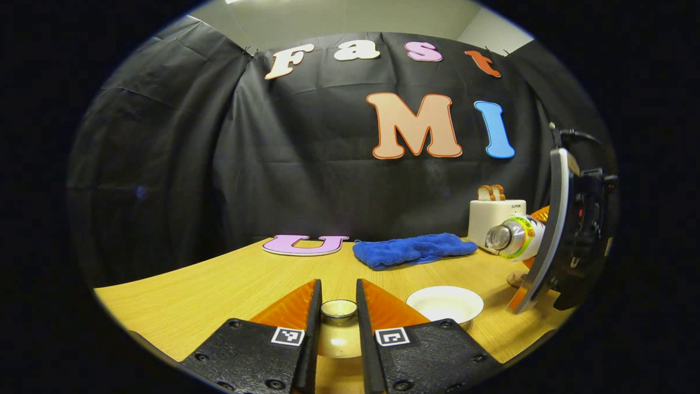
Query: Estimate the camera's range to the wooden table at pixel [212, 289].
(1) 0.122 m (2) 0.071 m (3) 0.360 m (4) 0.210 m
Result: (4) 0.210 m
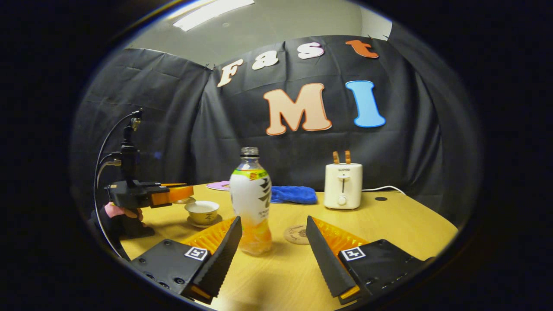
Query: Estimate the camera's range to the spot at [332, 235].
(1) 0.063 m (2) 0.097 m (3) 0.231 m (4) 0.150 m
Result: (2) 0.097 m
